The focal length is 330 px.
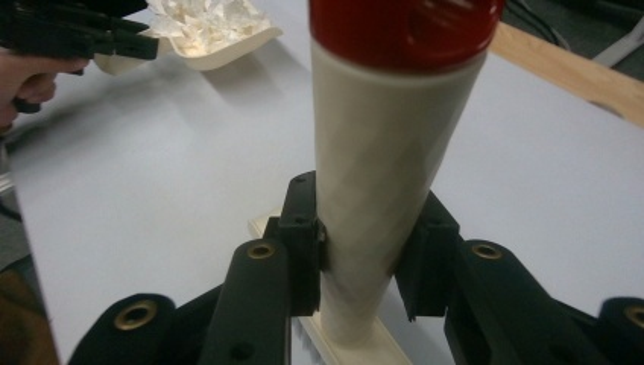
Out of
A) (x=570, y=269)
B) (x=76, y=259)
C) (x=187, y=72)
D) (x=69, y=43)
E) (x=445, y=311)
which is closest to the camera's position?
(x=445, y=311)

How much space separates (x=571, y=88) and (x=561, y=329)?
1.397ft

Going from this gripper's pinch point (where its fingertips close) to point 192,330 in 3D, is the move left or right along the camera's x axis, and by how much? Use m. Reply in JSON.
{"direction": "left", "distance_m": 0.034}

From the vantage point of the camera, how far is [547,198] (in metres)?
0.274

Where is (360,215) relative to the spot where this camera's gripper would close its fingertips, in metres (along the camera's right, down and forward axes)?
(-0.001, 0.000, -0.043)

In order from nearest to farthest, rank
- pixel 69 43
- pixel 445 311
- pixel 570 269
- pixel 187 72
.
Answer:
pixel 445 311, pixel 570 269, pixel 69 43, pixel 187 72

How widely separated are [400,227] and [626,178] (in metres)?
0.318

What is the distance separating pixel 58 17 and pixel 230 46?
16.2 cm

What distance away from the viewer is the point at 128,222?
0.290 metres

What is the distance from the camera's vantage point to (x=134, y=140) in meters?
0.347

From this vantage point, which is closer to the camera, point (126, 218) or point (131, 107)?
point (126, 218)

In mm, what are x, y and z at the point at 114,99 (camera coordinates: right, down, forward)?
(-245, -98, 388)

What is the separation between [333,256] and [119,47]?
1.170 feet

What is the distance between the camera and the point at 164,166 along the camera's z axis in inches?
12.73

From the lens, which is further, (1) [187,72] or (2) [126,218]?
(1) [187,72]

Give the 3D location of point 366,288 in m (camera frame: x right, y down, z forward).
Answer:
(0.013, 0.031, 0.095)

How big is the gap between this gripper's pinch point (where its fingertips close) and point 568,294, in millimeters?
216

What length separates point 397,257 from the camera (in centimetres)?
8.7

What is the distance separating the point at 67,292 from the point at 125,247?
0.051m

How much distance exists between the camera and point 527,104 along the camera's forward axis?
1.104ft

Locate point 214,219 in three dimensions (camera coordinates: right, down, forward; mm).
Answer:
(-92, 32, 285)

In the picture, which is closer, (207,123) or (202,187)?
(202,187)

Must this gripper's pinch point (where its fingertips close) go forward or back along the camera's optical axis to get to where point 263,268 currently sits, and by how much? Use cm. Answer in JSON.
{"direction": "back", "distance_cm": 4.6}

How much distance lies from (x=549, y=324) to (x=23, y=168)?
447 mm

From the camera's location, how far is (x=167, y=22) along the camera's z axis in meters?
0.368

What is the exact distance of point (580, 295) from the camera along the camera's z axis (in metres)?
0.229

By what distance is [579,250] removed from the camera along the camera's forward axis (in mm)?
247
